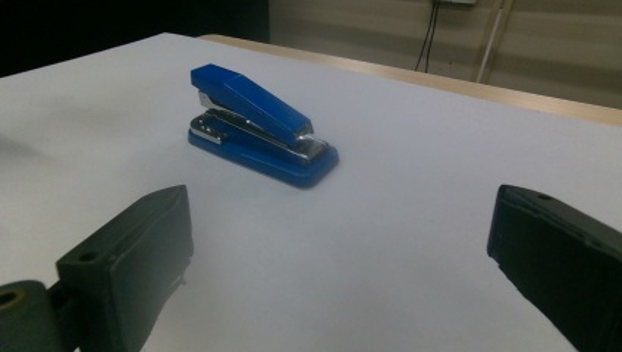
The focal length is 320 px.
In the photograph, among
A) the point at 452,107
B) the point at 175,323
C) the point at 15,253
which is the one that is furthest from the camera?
the point at 452,107

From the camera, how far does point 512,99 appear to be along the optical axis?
395mm

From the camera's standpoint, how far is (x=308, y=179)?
0.227 m

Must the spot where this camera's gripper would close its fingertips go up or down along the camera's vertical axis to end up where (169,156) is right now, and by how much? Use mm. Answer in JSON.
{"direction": "up", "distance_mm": 23}

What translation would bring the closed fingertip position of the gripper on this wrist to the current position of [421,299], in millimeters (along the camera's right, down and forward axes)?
(48, 57, 49)

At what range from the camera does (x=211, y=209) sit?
215 millimetres

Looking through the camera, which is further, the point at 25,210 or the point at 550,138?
the point at 550,138

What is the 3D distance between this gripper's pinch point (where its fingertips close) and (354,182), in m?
0.125

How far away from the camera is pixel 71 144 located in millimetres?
284

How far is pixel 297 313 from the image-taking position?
15.7 cm

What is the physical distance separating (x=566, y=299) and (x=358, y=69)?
0.452m

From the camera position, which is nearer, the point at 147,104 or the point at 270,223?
the point at 270,223

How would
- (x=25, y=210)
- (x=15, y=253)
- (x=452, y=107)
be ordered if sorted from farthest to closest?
(x=452, y=107), (x=25, y=210), (x=15, y=253)

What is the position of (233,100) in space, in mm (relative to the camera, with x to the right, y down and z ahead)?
(-59, -57, 244)

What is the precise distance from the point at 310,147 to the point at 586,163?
0.710 feet

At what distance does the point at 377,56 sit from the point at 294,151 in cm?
132.2

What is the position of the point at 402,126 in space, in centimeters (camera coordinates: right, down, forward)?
(8.6, -4.5, 29.8)

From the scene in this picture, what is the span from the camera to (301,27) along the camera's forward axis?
150.9 centimetres

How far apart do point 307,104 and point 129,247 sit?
0.290 meters

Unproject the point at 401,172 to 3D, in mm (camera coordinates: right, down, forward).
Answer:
(69, -2, 244)

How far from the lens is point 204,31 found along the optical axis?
104.1cm

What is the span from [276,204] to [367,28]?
1352 mm

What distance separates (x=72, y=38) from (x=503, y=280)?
3.169 feet

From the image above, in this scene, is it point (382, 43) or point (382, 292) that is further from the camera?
point (382, 43)

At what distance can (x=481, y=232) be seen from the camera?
0.640 feet

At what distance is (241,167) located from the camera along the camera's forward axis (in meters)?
0.251

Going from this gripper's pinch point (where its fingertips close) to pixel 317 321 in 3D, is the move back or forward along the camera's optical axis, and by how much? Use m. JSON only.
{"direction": "forward", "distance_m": 0.041}
